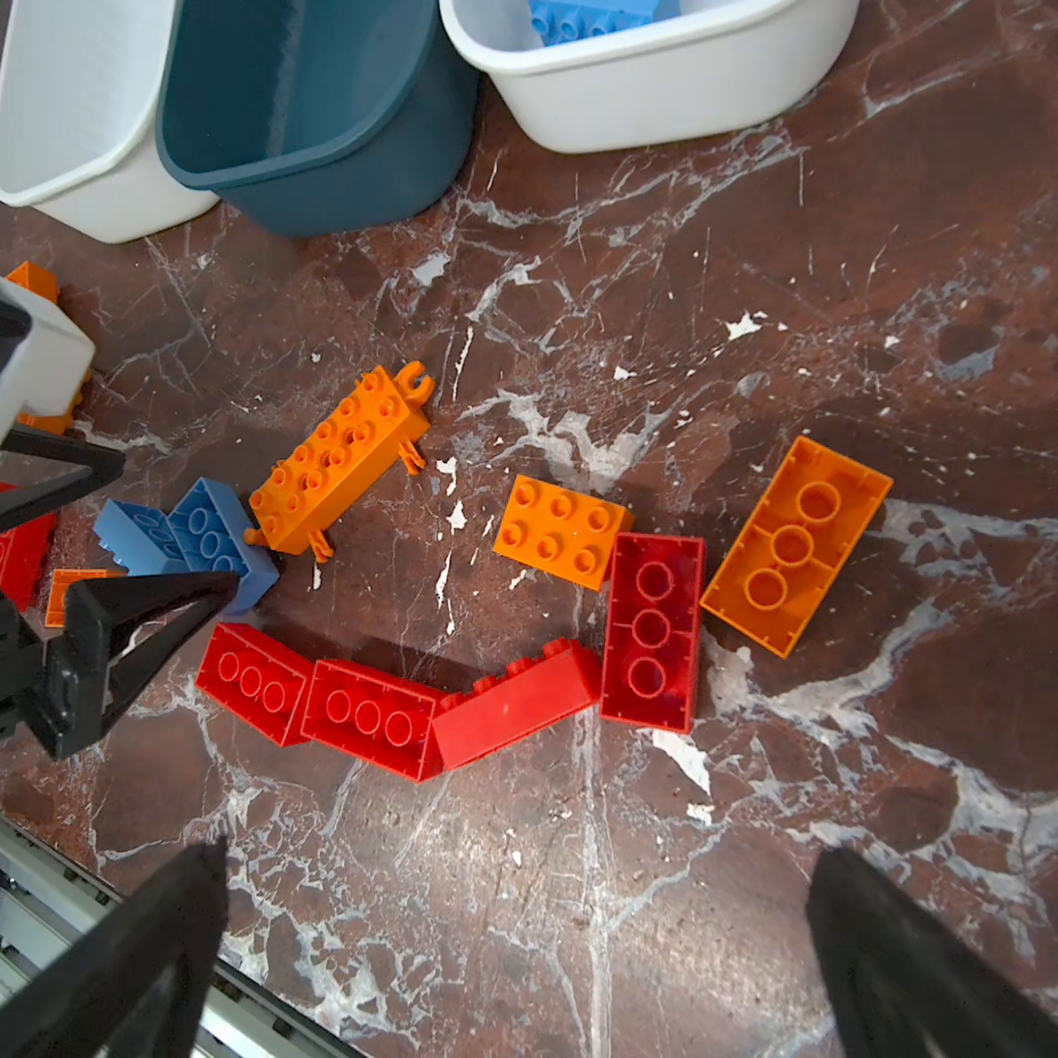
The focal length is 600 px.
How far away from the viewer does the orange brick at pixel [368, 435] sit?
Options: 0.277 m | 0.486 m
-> 0.277 m
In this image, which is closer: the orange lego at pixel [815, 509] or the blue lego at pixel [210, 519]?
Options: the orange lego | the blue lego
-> the orange lego
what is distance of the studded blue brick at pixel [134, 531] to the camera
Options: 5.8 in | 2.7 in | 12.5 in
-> 12.5 in
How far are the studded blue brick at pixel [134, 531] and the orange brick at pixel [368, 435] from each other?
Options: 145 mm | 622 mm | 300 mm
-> 145 mm
